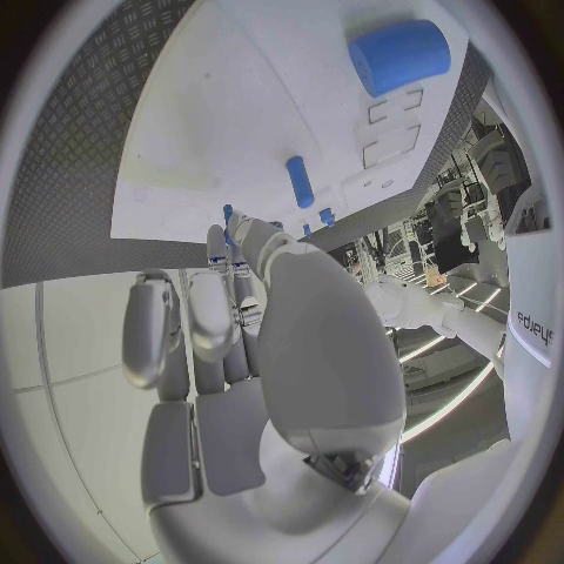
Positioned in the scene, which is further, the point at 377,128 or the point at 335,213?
the point at 335,213

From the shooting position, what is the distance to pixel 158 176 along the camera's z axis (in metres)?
0.10

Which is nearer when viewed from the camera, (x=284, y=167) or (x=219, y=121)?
(x=219, y=121)

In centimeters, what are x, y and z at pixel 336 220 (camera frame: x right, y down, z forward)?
(14.0, -11.6, 34.6)

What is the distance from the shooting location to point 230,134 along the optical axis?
0.10 m

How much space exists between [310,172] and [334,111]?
0.236 feet

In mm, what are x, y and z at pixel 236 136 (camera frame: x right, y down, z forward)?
(-31, -89, 100)

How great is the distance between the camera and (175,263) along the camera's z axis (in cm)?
29.1

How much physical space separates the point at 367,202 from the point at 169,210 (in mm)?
338

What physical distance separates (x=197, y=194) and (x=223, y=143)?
0.198ft

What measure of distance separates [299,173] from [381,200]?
0.26 metres

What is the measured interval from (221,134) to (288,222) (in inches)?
7.97

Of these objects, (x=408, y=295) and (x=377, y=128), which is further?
(x=408, y=295)

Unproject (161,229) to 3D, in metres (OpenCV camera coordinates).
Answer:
(-0.150, -0.054, 0.169)

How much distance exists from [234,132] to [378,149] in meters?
0.16

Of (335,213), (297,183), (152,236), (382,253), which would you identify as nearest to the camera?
(297,183)

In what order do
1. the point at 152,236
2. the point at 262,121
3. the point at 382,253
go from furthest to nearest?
the point at 382,253 → the point at 152,236 → the point at 262,121

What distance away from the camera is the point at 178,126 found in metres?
0.07

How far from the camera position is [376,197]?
10.40 inches

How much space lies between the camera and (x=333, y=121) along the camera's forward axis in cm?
10.3

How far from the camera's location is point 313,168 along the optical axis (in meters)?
0.16

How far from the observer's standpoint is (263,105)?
0.08m

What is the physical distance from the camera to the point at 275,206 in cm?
22.2
